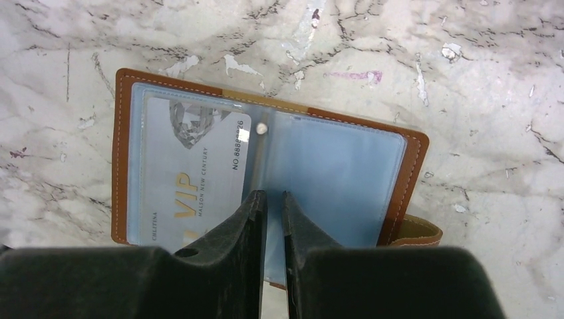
**Question:** Would a gripper entering from the left border of the photo reach the pale VIP card at (196, 133) sooner than one entering from the right border?
a: no
b: yes
**Answer:** b: yes

**Question:** To put the pale VIP card at (196, 133) dead centre, is aiming the camera a bit more to the left the correct fix?
a: yes
b: no
**Answer:** a: yes

